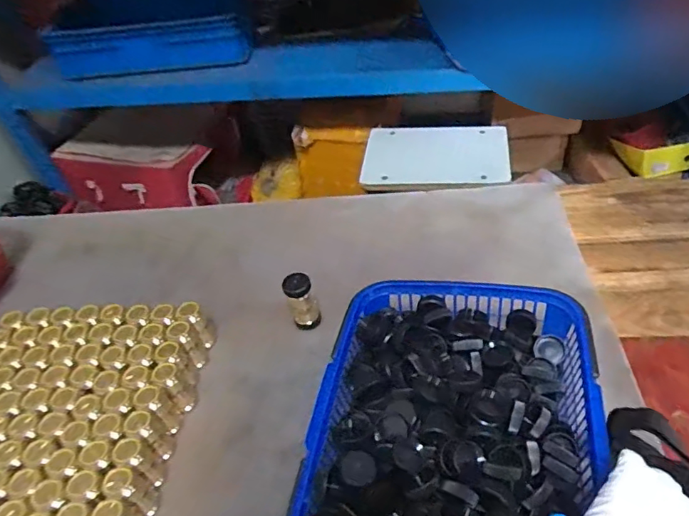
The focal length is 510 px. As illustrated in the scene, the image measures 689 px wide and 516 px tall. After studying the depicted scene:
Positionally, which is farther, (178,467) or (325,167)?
(325,167)

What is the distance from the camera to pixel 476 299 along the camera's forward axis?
0.580m

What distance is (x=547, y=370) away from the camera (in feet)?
1.689

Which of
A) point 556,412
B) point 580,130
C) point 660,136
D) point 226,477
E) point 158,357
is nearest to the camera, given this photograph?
point 556,412

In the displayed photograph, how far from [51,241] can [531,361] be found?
71.4 centimetres

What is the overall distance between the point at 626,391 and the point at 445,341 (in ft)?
0.705

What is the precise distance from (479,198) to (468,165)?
364 millimetres

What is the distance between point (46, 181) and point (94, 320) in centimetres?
118.1

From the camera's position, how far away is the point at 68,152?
1.631 metres

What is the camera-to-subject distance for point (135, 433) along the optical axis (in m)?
0.540

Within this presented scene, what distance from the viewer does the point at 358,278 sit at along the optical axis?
71.0 cm

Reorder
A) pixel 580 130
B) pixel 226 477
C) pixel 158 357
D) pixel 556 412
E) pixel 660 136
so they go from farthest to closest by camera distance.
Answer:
1. pixel 580 130
2. pixel 660 136
3. pixel 158 357
4. pixel 226 477
5. pixel 556 412

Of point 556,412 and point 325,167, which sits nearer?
point 556,412

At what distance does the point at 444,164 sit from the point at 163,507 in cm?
92.2

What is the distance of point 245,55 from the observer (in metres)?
1.564

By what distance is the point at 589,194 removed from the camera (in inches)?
32.50

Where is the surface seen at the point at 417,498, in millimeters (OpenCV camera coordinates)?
(65, 210, 420)

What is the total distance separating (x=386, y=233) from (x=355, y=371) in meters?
0.304

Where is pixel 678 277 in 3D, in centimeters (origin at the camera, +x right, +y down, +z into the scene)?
(47.1, 2.6, 66.8)

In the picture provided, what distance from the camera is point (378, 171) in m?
1.190

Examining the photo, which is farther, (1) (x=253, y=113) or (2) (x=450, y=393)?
(1) (x=253, y=113)

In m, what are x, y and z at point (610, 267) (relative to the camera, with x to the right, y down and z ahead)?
(0.383, 0.014, 0.694)

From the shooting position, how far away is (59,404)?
0.580 m
